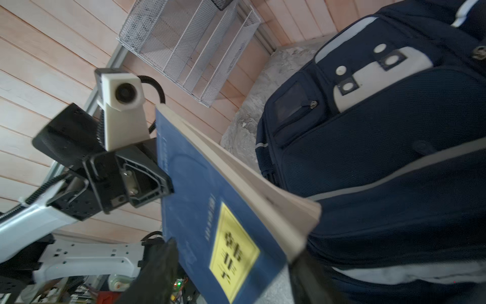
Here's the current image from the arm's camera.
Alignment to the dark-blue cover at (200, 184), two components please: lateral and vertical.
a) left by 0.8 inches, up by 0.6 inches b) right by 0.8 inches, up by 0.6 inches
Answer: a
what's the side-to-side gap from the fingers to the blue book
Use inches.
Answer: left by 0.3 inches
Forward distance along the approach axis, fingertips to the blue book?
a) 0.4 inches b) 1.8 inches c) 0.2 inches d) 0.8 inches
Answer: d
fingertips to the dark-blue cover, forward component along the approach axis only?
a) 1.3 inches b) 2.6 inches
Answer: a
